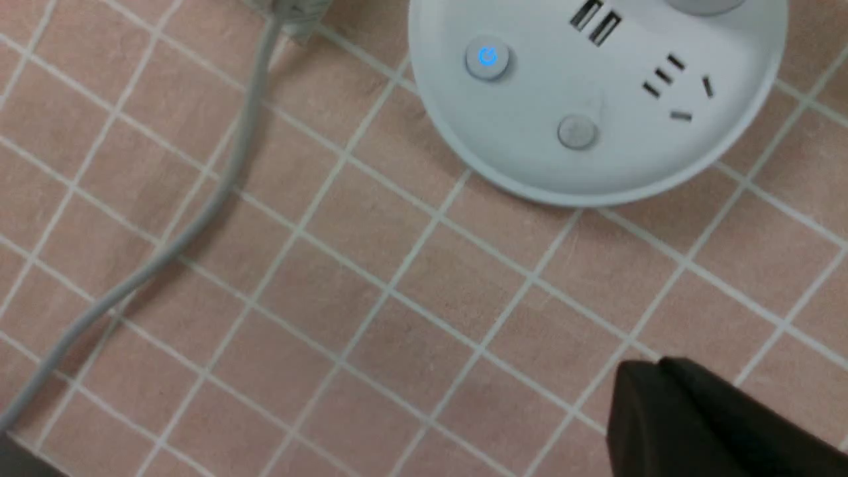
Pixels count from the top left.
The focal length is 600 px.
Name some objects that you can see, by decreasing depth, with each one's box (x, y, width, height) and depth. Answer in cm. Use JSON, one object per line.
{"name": "gray cable", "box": [0, 9, 284, 427], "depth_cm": 25.7}
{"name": "white round device", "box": [409, 0, 379, 207], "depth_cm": 22.0}

